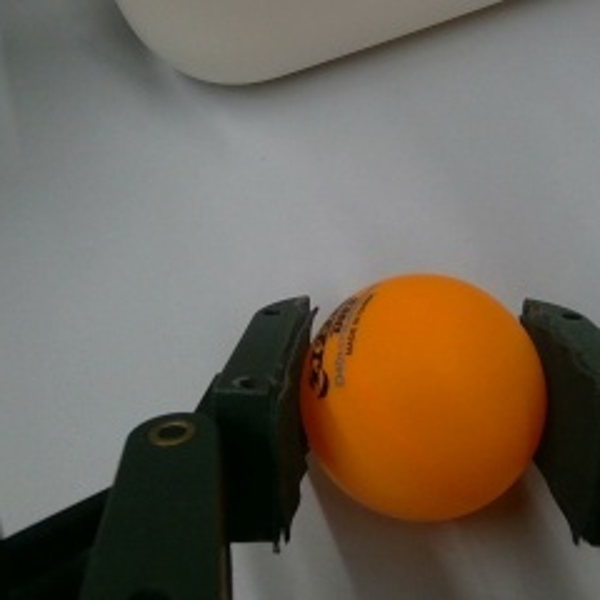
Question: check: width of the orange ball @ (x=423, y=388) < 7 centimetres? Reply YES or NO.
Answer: YES.

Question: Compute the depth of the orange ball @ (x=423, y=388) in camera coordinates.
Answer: About 64 millimetres.

